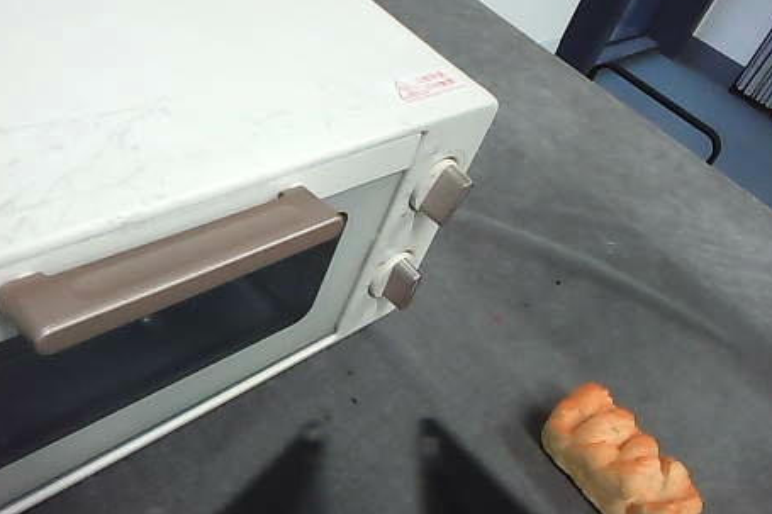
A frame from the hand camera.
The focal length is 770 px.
Compared with the jaws, the bread is off to the right.
Moving straight along its axis, the tool tip reaches the level of the bread after twenty-eight centimetres.
For the jaws to point directly at the bread, the camera frame direction is down.
